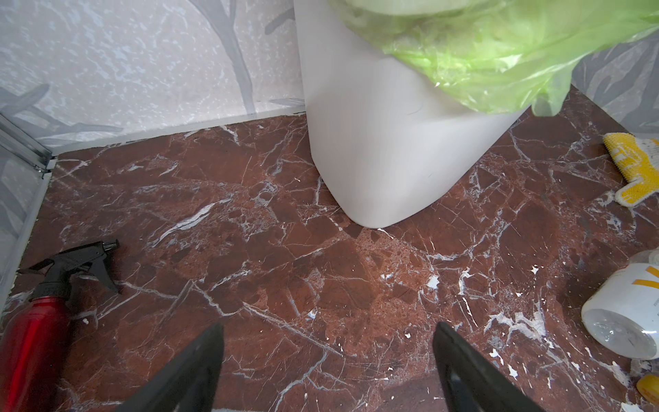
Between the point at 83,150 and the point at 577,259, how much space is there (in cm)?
83.6

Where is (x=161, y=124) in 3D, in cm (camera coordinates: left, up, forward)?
(33.4, 15.0, 46.1)

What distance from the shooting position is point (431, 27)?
112mm

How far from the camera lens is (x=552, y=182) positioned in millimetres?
418

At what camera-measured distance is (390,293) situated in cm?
31.6

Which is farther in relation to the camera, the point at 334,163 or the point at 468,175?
the point at 468,175

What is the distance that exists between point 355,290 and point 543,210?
348 mm

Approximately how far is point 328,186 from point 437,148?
0.645ft

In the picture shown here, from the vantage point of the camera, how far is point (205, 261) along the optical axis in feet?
1.07

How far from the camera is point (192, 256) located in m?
0.33

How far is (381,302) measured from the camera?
30.9cm

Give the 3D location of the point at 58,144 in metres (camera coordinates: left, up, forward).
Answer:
(0.499, 0.104, 0.426)

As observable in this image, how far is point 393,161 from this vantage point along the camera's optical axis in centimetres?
20.5

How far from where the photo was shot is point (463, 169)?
0.957 feet

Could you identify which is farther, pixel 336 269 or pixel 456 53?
pixel 336 269

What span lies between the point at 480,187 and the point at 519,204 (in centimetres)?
6.6

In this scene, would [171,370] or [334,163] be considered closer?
[171,370]
